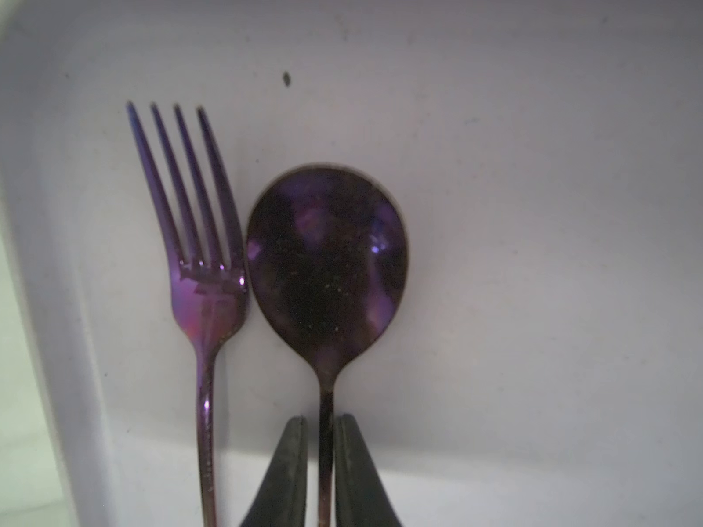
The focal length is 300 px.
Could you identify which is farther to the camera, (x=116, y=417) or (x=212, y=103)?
(x=116, y=417)

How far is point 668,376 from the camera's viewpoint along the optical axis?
9.3 cm

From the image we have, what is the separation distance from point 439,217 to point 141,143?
8.3cm

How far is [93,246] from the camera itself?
0.084m

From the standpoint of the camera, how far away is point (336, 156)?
0.258 ft

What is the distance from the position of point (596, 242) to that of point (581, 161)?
2.1 cm

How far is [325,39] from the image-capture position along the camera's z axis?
0.072 meters

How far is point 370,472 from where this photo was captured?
2.79 inches

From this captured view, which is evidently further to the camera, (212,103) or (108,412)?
(108,412)

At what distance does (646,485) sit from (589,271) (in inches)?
2.77

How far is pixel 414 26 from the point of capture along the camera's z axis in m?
0.072

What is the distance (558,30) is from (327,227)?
0.225 feet

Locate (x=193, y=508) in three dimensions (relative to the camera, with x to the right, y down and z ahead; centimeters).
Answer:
(-6.0, 8.6, 10.6)

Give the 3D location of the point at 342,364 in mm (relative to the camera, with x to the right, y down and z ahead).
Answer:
(-3, 27, 83)

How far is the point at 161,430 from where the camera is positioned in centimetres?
10.0

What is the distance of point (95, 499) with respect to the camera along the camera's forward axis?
10.7cm

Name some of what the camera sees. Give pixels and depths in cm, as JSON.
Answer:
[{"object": "purple fork", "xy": [203, 282], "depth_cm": 8.2}, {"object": "purple spoon", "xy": [326, 264], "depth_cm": 7.5}]
